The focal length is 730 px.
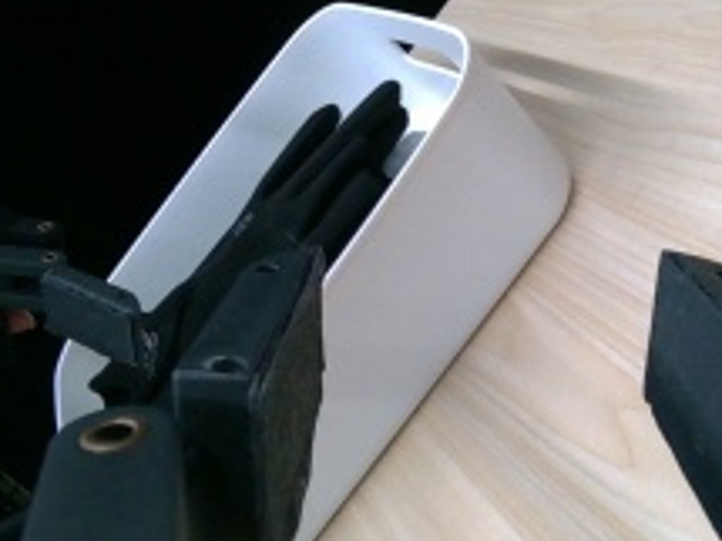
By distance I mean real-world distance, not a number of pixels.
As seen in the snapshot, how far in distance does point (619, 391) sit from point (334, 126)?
197 millimetres

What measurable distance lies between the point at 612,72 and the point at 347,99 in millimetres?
171

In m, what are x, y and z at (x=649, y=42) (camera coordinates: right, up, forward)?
(0.147, 0.116, 0.358)

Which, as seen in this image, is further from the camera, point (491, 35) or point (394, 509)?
point (491, 35)

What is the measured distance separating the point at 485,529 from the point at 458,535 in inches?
0.54

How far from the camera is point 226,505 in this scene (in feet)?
0.24

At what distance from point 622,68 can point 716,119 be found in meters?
0.07

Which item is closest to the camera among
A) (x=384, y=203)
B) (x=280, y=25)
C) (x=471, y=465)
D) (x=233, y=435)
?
(x=233, y=435)

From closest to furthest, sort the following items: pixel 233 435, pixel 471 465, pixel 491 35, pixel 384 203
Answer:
pixel 233 435, pixel 384 203, pixel 471 465, pixel 491 35

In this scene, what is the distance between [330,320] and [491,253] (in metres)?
0.08

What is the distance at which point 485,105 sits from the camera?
0.29 m

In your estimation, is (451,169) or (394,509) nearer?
(451,169)

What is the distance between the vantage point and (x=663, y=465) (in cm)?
25.0

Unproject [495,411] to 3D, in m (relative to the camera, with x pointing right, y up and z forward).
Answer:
(0.059, -0.062, 0.317)

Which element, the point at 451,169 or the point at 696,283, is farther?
the point at 451,169

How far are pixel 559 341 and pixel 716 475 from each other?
231mm

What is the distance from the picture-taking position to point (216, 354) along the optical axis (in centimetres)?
7.5

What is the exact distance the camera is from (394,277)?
0.30 metres

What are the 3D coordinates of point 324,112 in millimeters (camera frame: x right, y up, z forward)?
(-19, 83, 382)

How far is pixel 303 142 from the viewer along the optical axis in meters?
0.37

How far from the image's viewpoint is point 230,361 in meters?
0.07

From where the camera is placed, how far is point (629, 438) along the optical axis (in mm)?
264

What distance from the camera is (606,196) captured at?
12.97 inches
